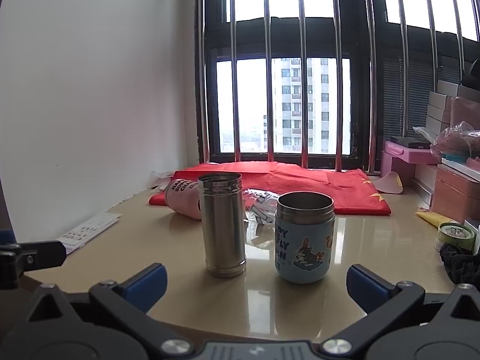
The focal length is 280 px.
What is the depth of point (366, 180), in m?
0.823
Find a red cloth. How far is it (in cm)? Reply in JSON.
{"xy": [354, 195], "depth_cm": 74.8}
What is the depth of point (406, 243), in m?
0.477
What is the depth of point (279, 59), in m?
0.950
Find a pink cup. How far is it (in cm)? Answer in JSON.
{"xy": [181, 193], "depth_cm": 60.1}
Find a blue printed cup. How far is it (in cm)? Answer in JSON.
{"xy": [305, 215], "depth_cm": 33.5}
